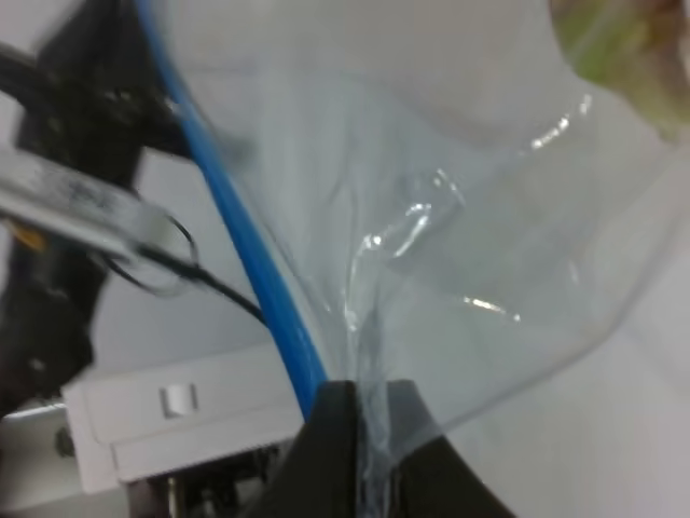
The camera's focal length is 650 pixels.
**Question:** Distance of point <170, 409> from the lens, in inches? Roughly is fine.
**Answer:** 44 in

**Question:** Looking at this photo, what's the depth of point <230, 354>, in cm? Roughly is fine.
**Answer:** 107 cm

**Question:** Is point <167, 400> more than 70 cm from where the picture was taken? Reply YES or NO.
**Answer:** YES

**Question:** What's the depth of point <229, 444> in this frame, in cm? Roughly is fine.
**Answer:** 115 cm

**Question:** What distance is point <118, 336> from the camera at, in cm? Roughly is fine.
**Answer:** 90 cm

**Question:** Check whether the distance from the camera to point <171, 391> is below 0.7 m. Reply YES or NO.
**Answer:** NO

